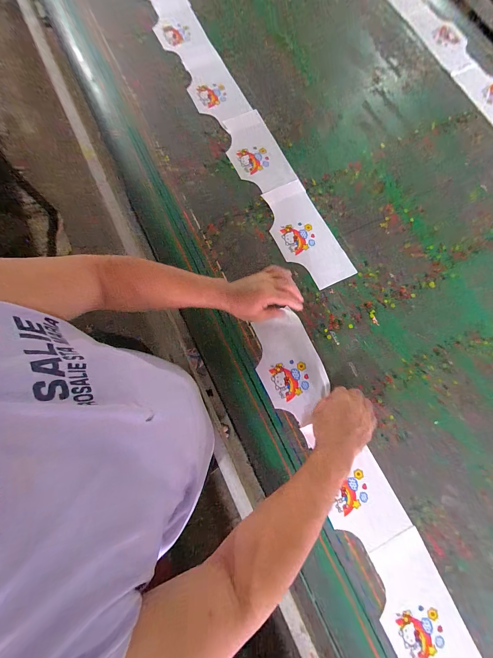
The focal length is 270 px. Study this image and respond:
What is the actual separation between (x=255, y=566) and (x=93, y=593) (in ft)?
0.69

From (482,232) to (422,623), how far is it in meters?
0.82

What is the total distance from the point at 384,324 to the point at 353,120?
549mm

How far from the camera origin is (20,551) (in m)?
0.18

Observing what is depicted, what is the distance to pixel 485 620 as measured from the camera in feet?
1.58

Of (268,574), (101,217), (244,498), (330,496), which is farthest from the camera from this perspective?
(101,217)

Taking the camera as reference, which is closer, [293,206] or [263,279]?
[263,279]

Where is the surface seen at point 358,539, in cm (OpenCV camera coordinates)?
(21.3, 39.8, 50.8)

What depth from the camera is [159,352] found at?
56.0 centimetres

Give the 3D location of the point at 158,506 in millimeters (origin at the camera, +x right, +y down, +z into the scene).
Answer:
(-99, 199, 300)

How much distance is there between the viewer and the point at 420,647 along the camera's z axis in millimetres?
470

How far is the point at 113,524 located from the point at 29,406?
0.423 feet

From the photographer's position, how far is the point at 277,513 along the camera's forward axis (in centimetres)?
39.2

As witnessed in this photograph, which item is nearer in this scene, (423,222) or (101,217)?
(423,222)

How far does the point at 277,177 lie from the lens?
0.68 metres

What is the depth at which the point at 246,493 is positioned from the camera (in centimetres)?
52.9

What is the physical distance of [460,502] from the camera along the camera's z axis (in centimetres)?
52.7

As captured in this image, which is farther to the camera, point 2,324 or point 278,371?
point 278,371

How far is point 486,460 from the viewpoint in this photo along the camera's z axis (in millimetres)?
542

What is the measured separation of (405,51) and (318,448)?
111.7 cm

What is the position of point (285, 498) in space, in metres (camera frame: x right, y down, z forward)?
(0.059, 0.258, 0.408)

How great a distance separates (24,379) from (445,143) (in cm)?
102.5

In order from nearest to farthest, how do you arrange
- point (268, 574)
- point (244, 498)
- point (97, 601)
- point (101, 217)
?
point (97, 601) < point (268, 574) < point (244, 498) < point (101, 217)
